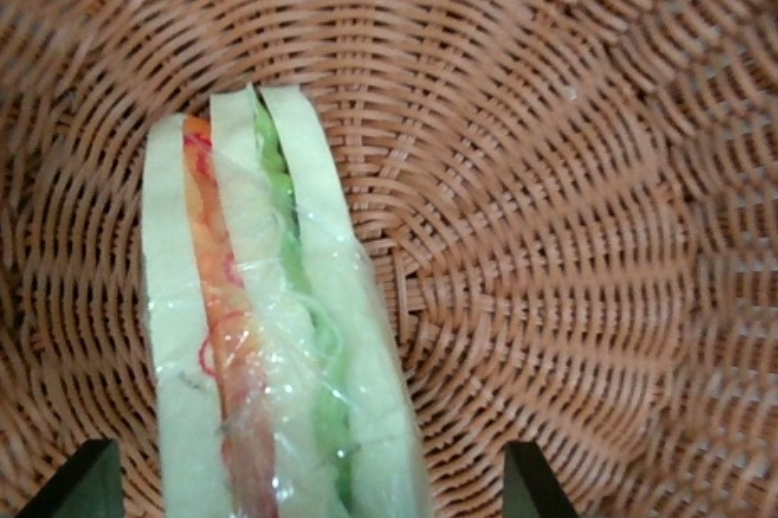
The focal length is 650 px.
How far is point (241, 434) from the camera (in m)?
0.125
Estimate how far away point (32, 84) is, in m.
0.193
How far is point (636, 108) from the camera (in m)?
0.203
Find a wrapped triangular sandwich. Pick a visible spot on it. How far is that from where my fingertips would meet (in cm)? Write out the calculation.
Where the fingertips would meet: pixel (317, 451), depth ≈ 16.3 cm
Wrapped triangular sandwich: pixel (279, 387), depth ≈ 13.0 cm
Forward = object depth - fingertip depth = 13.0 - 16.3 = -3.3 cm
Right of the fingertips ≈ -0.5 cm
Down from the fingertips ≈ -2.4 cm
Straight-line distance = √(forward² + right² + down²) = √((-3.3)² + (-0.5)² + (-2.4)²) = 4.1 cm
